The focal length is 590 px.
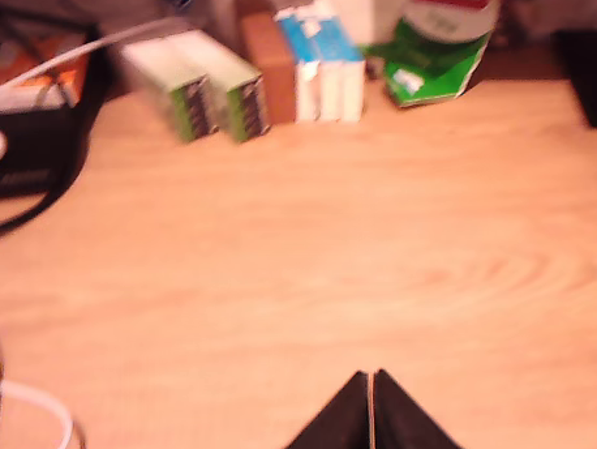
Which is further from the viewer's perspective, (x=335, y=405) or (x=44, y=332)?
(x=44, y=332)

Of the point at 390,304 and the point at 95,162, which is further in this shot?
the point at 95,162

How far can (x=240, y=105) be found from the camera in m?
0.471

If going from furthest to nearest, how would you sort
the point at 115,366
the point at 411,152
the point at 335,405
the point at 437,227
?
1. the point at 411,152
2. the point at 437,227
3. the point at 115,366
4. the point at 335,405

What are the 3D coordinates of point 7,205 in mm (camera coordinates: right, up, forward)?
(-209, 13, 453)

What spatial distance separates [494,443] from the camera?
0.265 m

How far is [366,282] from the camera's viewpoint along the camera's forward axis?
13.99 inches

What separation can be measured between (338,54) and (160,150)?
0.163 metres

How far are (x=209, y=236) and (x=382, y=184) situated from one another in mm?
130

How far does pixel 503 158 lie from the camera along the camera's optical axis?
44.1cm

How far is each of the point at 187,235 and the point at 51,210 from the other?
10.8 cm

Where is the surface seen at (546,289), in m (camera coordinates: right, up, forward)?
(0.146, -0.038, 0.335)

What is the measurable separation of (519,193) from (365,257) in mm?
125

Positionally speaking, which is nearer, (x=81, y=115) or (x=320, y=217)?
(x=320, y=217)

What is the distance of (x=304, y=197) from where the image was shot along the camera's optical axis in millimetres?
429

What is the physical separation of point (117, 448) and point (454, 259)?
0.217 m

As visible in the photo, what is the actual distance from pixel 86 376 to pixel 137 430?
49mm

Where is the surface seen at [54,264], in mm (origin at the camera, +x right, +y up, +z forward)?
(-156, -26, 399)

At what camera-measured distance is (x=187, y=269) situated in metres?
0.382

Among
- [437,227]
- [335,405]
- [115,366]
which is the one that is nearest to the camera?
[335,405]

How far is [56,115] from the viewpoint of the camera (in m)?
0.523

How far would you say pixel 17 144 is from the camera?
19.48 inches

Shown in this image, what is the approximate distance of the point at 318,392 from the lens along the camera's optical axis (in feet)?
0.981
